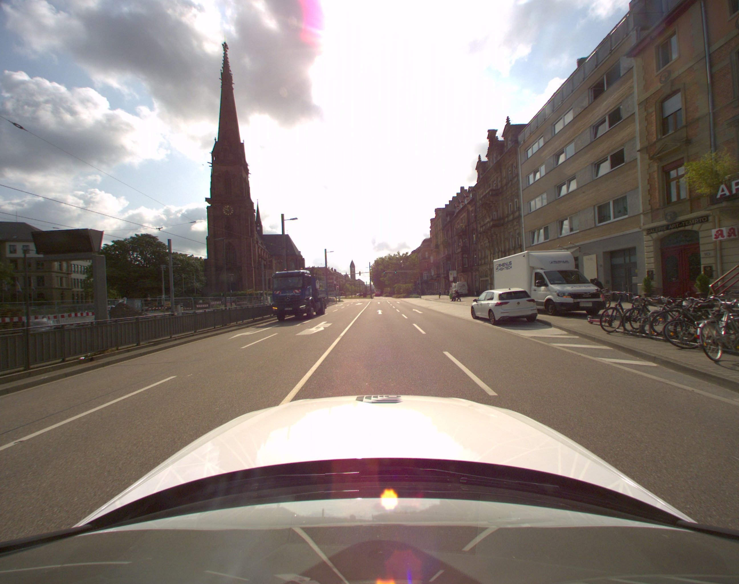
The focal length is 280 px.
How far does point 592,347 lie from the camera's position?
6.84 meters

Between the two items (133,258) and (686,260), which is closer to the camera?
(133,258)

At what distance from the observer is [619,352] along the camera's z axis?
6111mm

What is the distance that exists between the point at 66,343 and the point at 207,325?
19.2 feet

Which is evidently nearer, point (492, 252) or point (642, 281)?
point (642, 281)

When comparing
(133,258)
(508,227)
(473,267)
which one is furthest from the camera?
(473,267)

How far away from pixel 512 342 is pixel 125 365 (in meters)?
10.8

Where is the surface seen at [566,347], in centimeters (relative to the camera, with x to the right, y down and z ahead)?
(488, 144, 704)

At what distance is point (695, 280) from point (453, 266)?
44.8 meters

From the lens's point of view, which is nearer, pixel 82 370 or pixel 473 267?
pixel 82 370

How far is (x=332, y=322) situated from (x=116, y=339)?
866cm

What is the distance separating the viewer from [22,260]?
7355 centimetres

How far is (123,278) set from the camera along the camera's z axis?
63.6 meters

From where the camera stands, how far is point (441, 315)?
1714 cm

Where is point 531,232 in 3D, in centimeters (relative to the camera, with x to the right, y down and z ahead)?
(1675, -609, 2958)

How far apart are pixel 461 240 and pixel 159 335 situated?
1936 inches

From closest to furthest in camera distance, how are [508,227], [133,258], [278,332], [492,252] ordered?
[133,258]
[278,332]
[508,227]
[492,252]

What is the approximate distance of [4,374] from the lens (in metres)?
5.93

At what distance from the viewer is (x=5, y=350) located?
5902mm

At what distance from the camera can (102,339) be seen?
8014 millimetres

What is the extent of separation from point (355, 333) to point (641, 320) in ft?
27.4

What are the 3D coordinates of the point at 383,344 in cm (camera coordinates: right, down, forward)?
(24, 156, 815)

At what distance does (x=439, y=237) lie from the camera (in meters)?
69.7
